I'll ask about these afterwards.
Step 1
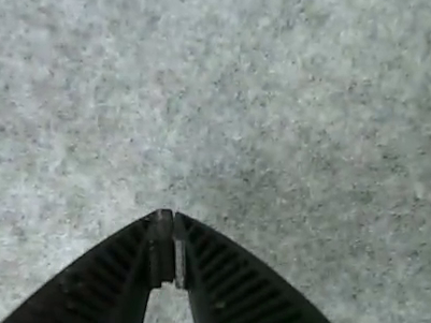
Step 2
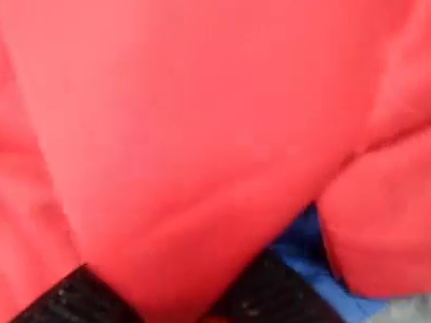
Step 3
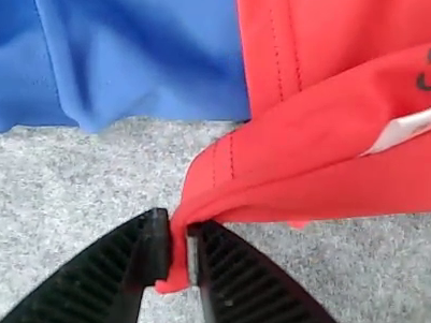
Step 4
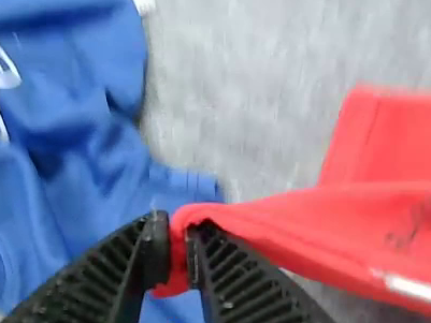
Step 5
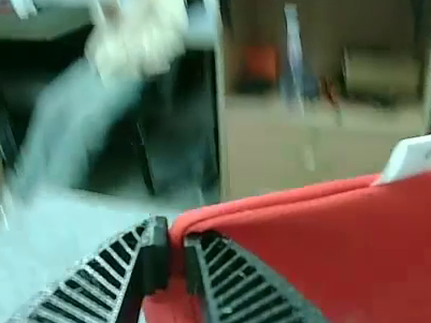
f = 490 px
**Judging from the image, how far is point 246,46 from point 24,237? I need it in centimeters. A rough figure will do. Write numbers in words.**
ninety-nine centimetres

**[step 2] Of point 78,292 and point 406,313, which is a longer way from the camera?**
point 406,313

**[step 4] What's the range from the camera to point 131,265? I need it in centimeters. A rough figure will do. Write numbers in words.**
eleven centimetres

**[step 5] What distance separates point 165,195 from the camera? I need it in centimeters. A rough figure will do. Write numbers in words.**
one hundred ninety-nine centimetres

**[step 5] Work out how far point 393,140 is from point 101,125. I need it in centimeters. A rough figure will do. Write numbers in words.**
one hundred five centimetres

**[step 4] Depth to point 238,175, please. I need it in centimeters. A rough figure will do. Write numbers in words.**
twenty-nine centimetres

